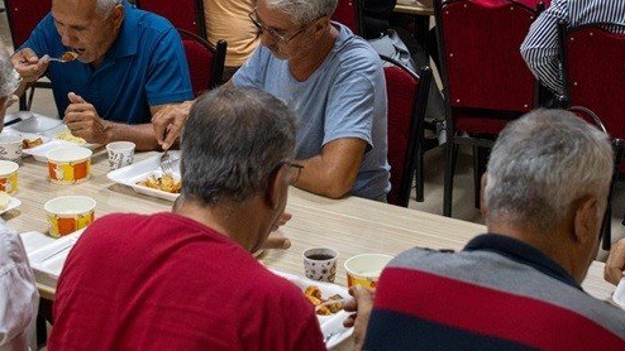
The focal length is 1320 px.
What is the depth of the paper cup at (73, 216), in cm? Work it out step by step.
Opposite edges: (44, 208), (96, 208)
Physical size ~ 11.8 cm
Size in the image = 96 - 44 = 52 px
Depth = focal length * physical size / size in the image = 1320 * 11.8 / 52 = 299.5 cm
